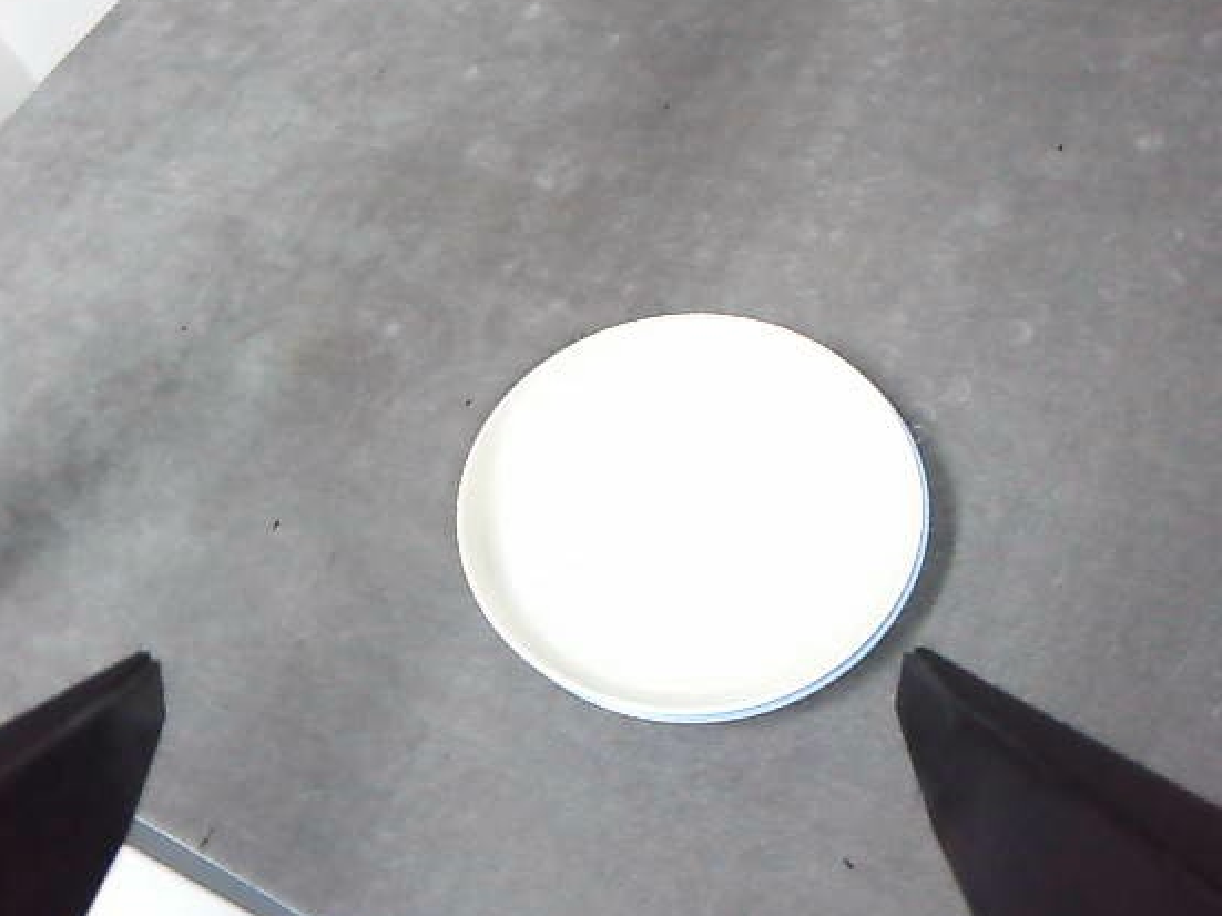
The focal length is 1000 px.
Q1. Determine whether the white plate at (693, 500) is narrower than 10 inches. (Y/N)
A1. Y

